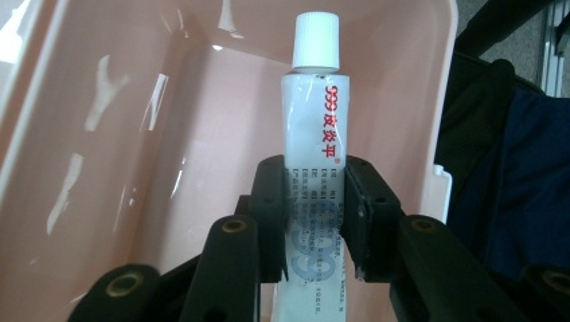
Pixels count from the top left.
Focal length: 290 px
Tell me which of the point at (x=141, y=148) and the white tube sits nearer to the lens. The white tube.
